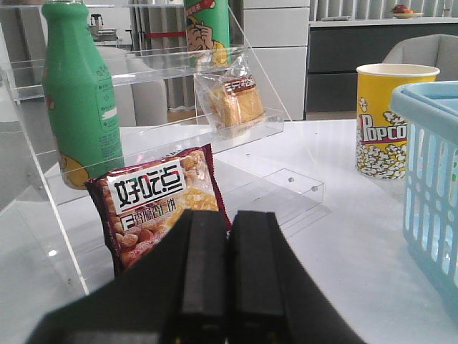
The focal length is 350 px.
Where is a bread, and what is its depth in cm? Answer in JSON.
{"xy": [232, 104], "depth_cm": 48.2}
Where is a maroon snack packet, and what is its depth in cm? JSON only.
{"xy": [154, 208], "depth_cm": 35.4}
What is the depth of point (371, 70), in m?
0.605
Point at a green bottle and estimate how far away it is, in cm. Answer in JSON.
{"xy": [79, 94], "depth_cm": 33.3}
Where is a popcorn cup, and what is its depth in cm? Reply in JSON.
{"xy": [386, 118], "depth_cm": 55.0}
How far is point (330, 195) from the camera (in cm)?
54.8
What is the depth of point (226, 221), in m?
0.476
